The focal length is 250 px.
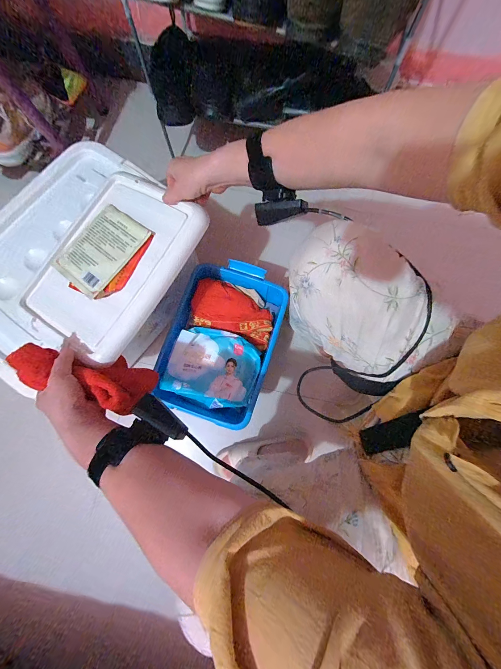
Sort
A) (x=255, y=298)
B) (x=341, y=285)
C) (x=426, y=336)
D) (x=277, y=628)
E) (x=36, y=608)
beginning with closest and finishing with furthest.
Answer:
(x=277, y=628) < (x=341, y=285) < (x=426, y=336) < (x=255, y=298) < (x=36, y=608)

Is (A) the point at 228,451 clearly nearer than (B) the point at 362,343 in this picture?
No

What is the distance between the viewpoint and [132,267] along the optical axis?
0.42 meters

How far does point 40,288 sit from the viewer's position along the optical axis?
43.1 cm

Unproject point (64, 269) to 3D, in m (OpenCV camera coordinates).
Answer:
(-0.312, -0.109, 0.427)

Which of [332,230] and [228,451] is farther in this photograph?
[228,451]

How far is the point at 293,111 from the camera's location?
619 mm

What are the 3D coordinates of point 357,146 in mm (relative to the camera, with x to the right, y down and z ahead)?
(108, -188, 254)

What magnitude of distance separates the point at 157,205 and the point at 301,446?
2.014 feet

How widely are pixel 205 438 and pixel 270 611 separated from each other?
57.3cm

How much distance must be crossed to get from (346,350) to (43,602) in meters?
1.04

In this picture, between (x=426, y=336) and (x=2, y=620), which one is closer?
(x=426, y=336)

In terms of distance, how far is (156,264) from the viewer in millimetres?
429

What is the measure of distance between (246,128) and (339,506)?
0.85m

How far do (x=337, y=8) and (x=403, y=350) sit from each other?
22.31 inches

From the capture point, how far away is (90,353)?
1.282 ft

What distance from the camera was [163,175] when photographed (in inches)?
41.15

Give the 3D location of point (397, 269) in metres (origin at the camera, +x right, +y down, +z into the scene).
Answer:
(0.168, -0.074, 0.291)

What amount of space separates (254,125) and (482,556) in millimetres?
857

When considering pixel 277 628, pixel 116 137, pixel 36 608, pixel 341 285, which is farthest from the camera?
pixel 116 137

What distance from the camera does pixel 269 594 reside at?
0.15 meters

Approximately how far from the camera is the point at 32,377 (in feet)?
1.12

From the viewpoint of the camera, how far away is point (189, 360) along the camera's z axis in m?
0.53
